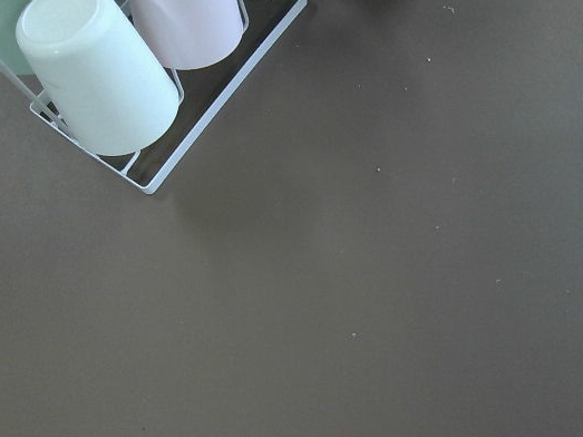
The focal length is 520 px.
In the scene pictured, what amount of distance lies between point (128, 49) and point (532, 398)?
1.163ft

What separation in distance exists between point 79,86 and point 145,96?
0.129 ft

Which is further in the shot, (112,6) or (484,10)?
(484,10)

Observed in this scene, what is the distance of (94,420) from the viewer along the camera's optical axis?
379 mm

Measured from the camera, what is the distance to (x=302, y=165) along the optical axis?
1.406 feet

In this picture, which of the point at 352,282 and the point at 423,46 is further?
the point at 423,46

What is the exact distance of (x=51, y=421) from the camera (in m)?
0.381

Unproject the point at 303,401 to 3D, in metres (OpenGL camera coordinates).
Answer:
(0.009, -0.134, -0.374)

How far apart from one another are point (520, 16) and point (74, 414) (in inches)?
19.30

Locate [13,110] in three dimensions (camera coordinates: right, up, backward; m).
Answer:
(-0.243, 0.094, -0.461)

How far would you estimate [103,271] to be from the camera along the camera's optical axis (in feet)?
1.354

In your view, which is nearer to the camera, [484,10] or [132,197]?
[132,197]

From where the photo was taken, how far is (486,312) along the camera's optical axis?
0.384m

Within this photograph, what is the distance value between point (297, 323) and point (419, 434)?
0.117 metres

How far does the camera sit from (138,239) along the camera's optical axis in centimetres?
41.9

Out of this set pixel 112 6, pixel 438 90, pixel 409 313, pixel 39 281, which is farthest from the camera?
pixel 438 90

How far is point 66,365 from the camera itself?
0.393 meters

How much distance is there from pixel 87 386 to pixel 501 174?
1.183ft

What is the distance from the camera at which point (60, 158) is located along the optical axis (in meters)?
0.444

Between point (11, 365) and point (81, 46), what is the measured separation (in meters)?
0.254

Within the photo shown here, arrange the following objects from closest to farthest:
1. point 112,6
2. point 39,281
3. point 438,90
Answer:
point 112,6 → point 39,281 → point 438,90

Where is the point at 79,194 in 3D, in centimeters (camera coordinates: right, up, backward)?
(-17.5, 2.0, -43.3)

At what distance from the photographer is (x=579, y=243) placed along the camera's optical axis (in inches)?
15.54
